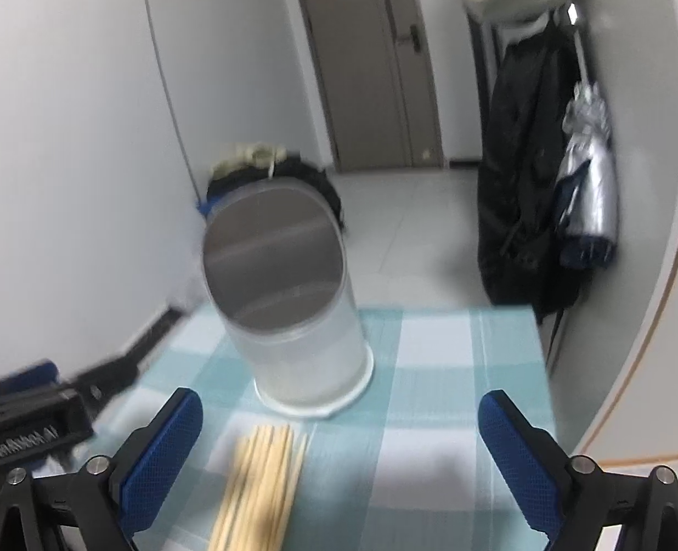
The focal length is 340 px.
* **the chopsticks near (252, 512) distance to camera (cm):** 20
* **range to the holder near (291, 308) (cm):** 24
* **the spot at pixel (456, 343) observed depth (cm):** 32
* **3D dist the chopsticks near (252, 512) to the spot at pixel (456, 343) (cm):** 24
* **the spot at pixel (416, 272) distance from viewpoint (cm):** 124
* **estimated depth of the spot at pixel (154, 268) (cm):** 116
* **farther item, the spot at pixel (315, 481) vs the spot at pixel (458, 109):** spot at pixel (458, 109)
